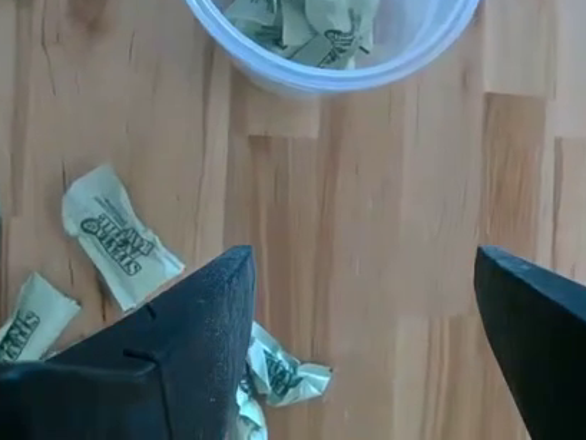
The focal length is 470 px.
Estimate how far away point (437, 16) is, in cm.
15.9
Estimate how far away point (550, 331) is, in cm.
7.7
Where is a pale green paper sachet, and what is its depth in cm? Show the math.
Pixel: (47, 310)
Opposite edges: (6, 321), (44, 351)
Span in the image = √((44 − 6)² + (351 − 321)²) = 48 px
Real span ≈ 2.0 cm
Distance = focal length × real span ÷ span in the image = 470 × 2.0 ÷ 48 = 19.6 cm
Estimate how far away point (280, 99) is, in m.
0.227
